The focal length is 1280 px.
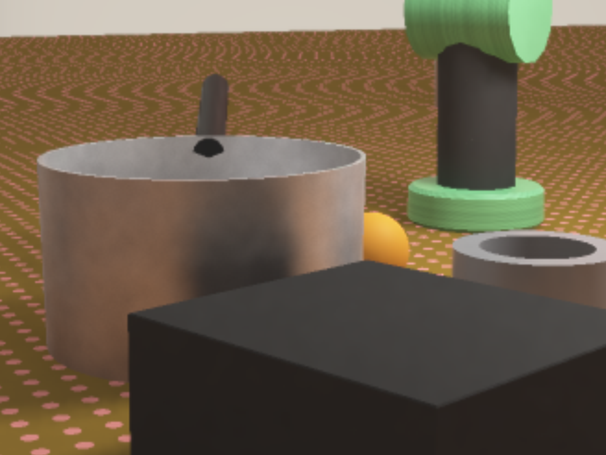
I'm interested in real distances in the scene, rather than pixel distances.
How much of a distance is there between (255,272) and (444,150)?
48.8 cm

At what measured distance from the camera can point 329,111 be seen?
216.7cm

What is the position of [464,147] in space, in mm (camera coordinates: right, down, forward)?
(144, -72, 1140)

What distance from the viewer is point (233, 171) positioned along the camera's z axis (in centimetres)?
87.9

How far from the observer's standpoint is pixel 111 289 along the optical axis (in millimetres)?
707

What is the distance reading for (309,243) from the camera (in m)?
0.715

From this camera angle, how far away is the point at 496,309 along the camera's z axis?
23.42 inches

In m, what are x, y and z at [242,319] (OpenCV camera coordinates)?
(-0.027, 0.041, 0.579)

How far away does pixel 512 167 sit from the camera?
3.797ft

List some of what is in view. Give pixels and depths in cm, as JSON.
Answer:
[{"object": "box", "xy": [399, 409], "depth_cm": 47.5}, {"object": "pot", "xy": [183, 224], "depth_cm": 68.9}]

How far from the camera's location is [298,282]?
0.649 meters

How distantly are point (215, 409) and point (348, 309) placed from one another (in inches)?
3.24

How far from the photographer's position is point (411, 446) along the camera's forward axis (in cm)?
47.4
